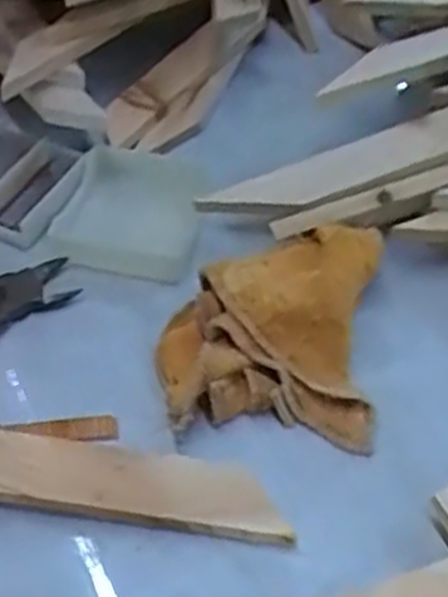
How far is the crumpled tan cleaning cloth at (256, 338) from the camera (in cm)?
36.3
